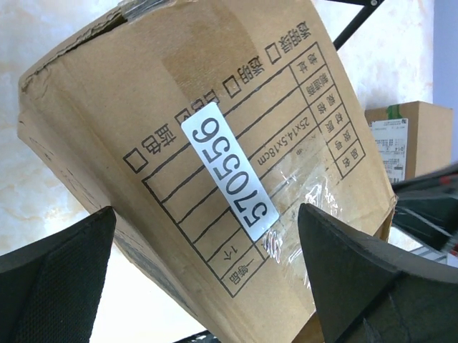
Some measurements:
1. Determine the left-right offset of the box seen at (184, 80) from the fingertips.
left 10 mm
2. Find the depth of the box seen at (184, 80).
130 mm
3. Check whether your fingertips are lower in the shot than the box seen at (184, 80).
yes
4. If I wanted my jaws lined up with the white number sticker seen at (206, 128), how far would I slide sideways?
left 1 mm
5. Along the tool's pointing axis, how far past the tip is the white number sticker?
20 mm
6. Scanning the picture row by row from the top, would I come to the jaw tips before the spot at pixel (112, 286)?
yes
